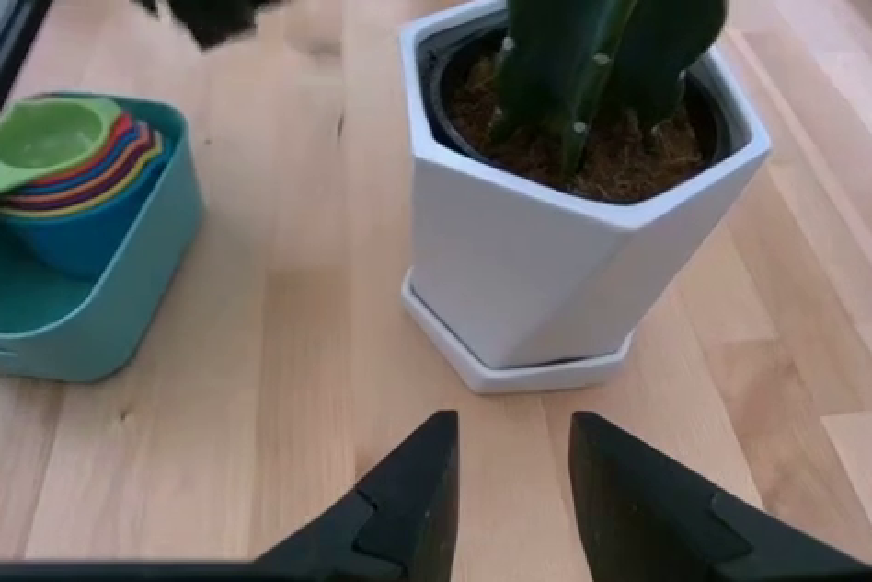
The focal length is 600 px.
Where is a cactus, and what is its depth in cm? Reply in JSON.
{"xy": [596, 54], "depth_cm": 17.8}
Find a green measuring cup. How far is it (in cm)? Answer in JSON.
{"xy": [39, 140], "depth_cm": 29.1}
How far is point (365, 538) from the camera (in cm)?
6.0
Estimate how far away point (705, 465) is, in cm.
28.8
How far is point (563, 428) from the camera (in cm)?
29.5
